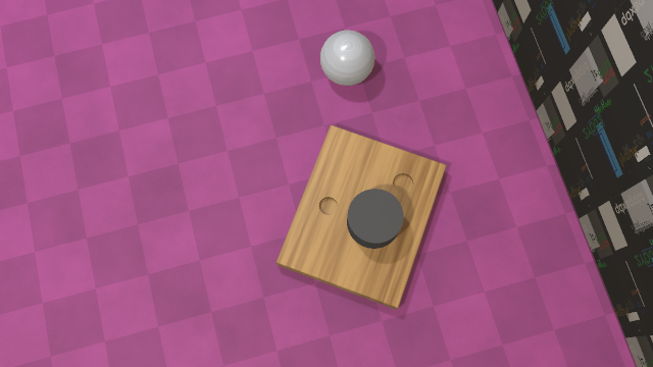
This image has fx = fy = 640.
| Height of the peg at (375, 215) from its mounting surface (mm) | 21 millimetres |
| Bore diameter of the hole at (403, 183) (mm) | 15 millimetres |
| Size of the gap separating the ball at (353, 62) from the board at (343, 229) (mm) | 32 millimetres |
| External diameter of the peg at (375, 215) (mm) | 37 millimetres |
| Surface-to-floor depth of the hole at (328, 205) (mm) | 4 millimetres |
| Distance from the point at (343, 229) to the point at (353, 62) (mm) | 119 millimetres |
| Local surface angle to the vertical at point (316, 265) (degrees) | 90° |
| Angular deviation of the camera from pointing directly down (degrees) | 16° |
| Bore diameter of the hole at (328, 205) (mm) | 13 millimetres |
